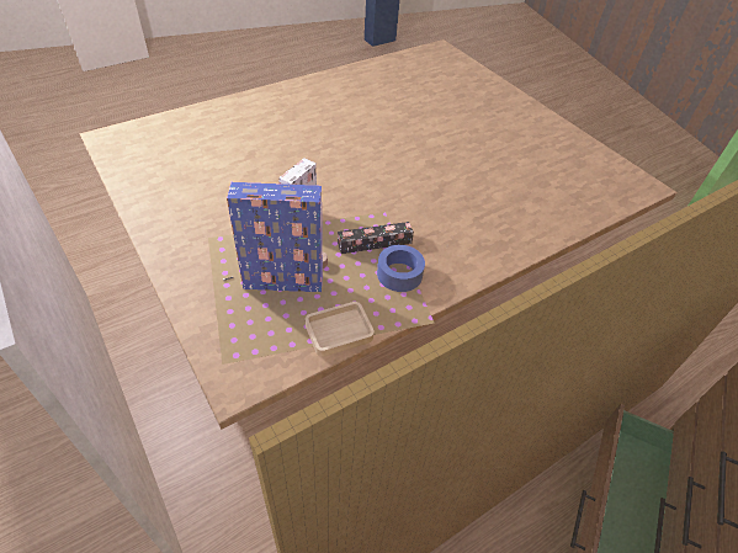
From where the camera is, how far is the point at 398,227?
4.522 ft

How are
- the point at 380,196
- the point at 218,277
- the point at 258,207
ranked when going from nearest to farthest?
the point at 258,207, the point at 218,277, the point at 380,196

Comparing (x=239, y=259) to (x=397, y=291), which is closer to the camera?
(x=239, y=259)

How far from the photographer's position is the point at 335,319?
4.005ft

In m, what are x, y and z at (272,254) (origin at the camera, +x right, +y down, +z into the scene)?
(-0.213, -0.049, 1.178)

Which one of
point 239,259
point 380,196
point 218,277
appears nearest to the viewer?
point 239,259

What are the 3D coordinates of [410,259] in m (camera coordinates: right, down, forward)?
(0.104, -0.043, 1.327)

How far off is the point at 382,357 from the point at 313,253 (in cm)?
88.7

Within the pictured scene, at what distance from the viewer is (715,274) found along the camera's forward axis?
1.130 meters

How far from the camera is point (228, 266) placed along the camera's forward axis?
131.3 centimetres

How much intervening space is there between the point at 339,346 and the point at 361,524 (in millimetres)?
369

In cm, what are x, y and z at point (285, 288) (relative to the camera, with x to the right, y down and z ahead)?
(-19.9, 2.9, 126.6)

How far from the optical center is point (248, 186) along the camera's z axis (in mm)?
1085

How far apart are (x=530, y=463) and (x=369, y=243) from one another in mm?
745

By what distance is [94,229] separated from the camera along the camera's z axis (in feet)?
7.624

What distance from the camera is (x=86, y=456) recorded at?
862 mm

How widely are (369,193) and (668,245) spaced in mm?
874

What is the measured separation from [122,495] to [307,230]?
0.621m

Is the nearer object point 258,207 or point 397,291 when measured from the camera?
point 258,207

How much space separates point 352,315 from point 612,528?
37.38 inches

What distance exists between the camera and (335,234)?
1.409m

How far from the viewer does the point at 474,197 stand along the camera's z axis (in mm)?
1543
